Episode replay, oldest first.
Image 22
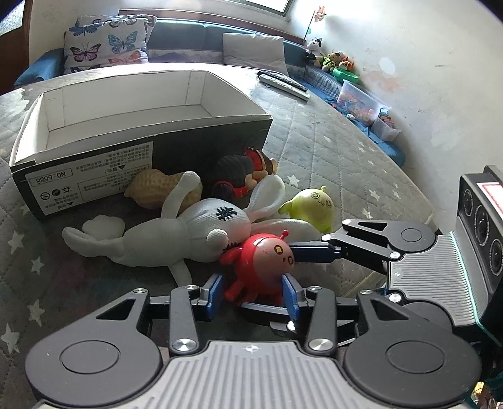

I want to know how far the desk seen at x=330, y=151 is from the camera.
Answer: 0.415 m
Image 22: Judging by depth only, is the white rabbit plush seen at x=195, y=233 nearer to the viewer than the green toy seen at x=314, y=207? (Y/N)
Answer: Y
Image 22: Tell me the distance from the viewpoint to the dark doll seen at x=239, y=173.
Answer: 0.213 m
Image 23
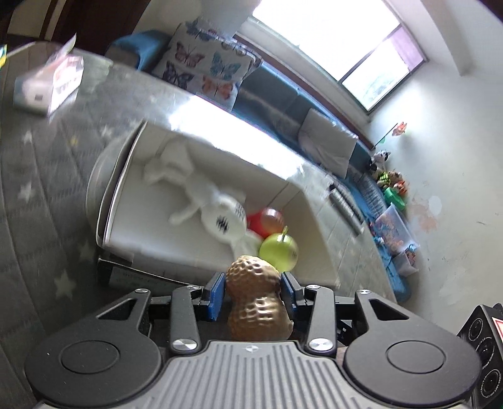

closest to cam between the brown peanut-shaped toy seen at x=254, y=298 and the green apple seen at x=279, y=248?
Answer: the brown peanut-shaped toy
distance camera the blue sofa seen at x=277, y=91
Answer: 1.709 m
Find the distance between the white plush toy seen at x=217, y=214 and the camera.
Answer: 0.270 m
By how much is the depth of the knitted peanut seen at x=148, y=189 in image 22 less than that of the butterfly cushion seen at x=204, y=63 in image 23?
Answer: 1.074 m
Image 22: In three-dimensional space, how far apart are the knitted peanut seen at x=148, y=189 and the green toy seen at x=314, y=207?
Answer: 0.156 m
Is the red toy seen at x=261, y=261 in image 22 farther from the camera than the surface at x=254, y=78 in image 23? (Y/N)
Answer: N
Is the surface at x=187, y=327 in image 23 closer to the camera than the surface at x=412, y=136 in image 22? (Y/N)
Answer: Y
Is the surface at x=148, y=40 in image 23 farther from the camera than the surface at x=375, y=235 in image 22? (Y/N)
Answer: Y
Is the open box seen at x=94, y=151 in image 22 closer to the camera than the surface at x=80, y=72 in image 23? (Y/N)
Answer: Y
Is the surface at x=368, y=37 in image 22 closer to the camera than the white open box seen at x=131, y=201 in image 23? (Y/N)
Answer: N
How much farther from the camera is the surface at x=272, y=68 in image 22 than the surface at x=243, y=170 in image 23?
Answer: 1.389 m
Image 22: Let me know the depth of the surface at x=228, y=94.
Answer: 0.306 m
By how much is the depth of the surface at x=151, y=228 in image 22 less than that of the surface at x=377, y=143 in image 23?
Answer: 2.303 m
